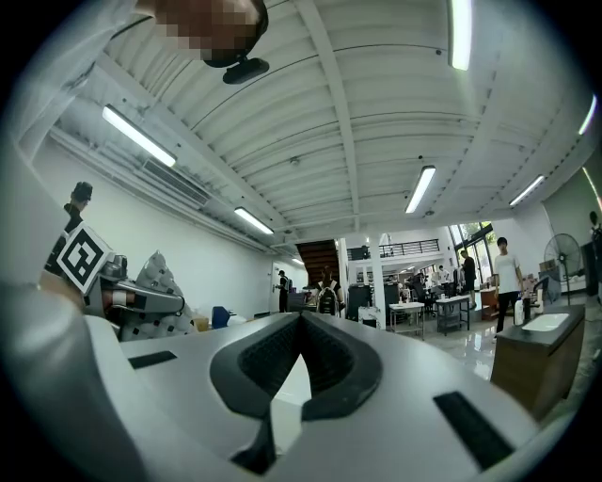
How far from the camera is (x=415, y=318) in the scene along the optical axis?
281.5 cm

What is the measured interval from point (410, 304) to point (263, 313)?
14.521 feet

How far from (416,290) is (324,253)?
298.5cm

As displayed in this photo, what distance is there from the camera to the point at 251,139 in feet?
4.88

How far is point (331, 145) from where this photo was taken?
1580mm

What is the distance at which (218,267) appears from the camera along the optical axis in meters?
3.25

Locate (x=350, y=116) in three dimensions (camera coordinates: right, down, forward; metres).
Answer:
(0.516, -1.343, 1.198)

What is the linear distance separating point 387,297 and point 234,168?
413.5cm

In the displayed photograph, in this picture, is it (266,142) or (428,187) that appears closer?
(266,142)

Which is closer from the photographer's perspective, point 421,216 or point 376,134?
point 376,134

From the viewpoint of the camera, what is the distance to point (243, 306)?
380.8 centimetres

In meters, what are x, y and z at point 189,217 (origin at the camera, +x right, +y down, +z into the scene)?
(-2.363, -0.490, 2.516)

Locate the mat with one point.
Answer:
(161, 283)

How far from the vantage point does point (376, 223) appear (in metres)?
3.51

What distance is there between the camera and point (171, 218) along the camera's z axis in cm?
226.0

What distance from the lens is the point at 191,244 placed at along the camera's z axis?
2651 millimetres

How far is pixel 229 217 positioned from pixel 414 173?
3910mm
